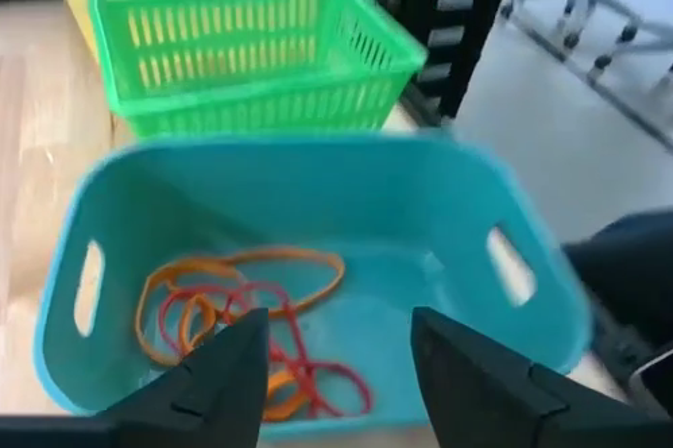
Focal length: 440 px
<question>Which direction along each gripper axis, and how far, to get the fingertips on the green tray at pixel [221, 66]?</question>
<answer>Left: 65 mm, up: 69 mm, forward: 208 mm</answer>
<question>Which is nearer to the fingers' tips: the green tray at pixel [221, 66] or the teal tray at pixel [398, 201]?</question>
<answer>The teal tray</answer>
